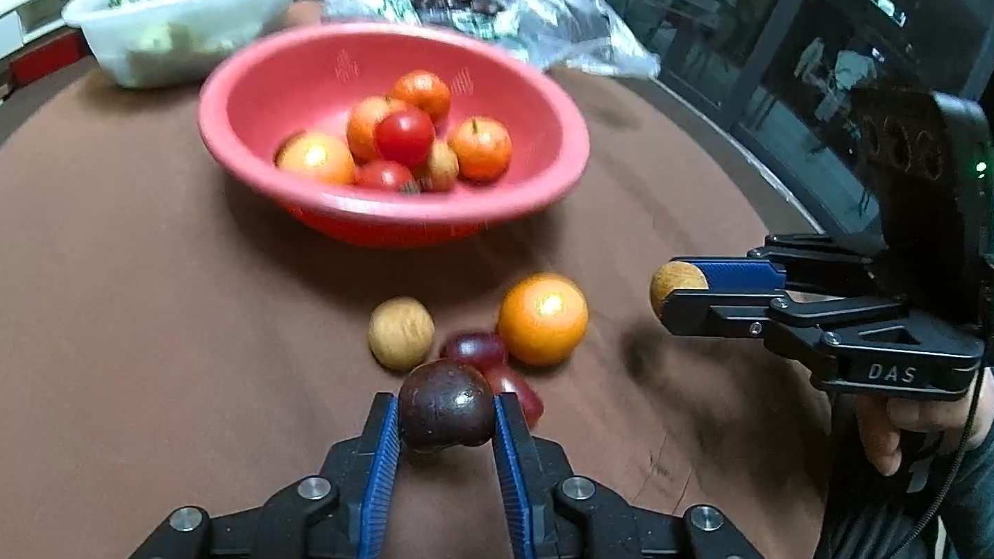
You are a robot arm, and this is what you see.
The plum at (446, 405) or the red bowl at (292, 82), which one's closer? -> plum
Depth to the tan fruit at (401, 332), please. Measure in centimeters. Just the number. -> 15.6
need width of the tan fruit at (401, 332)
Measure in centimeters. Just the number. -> 2.5
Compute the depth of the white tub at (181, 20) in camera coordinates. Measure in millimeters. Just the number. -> 207
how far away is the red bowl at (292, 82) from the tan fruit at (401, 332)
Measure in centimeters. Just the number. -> 17.6
